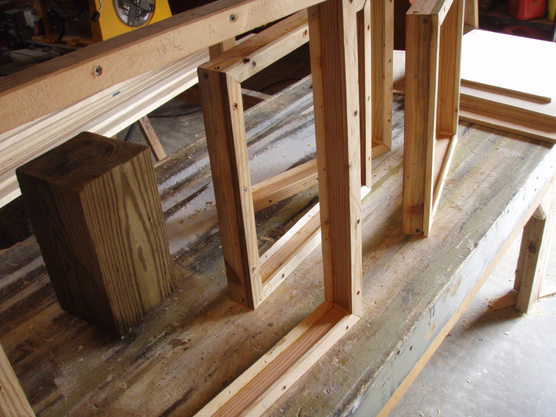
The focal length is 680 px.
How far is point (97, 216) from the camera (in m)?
0.88
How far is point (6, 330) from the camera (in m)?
1.00
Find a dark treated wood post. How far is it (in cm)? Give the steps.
Position in the image: (99, 229)
Edges: (71, 139), (129, 327)
Apparent span = √((129 - 71)² + (327 - 139)²) = 197 px
Physical span ≈ 27.0 cm
Depth = focal length · physical span / apparent span = 680 · 27.0 / 197 = 93.2 cm
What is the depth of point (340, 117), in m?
0.86
